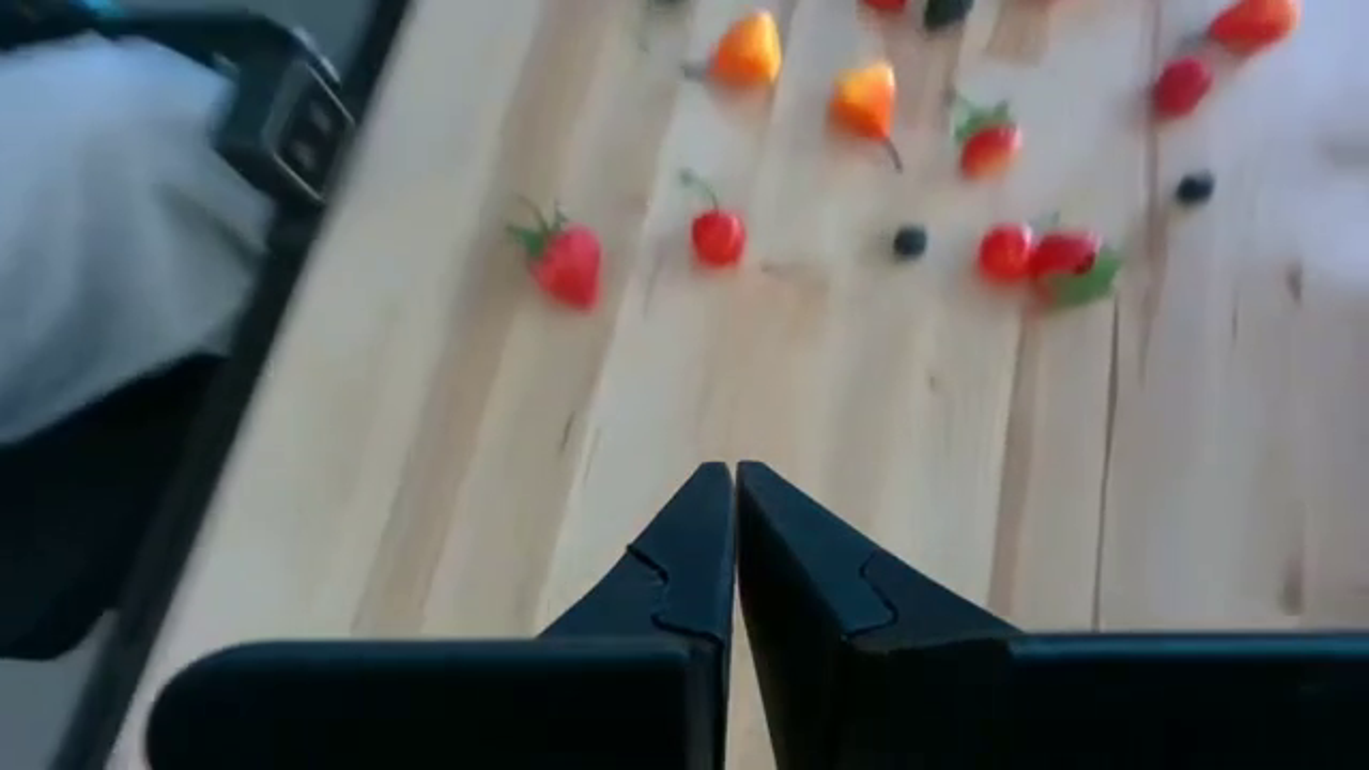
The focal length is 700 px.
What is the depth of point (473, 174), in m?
0.32
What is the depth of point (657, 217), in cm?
32.1
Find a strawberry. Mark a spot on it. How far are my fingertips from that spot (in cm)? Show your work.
Where the fingertips would meet: pixel (743, 504), depth: about 10.9 cm
Strawberry: pixel (563, 249), depth: about 28.7 cm
Ahead = object depth - fingertip depth = 28.7 - 10.9 = 17.8 cm
Right of the fingertips: about -5.7 cm
Down from the fingertips: about -7.5 cm
Straight-line distance = sqrt(ahead^2 + right^2 + down^2) = sqrt(17.8^2 + (-5.7)^2 + (-7.5)^2) = 20.1 cm
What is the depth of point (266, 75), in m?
0.28
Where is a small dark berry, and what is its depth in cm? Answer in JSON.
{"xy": [910, 238], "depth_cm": 31.4}
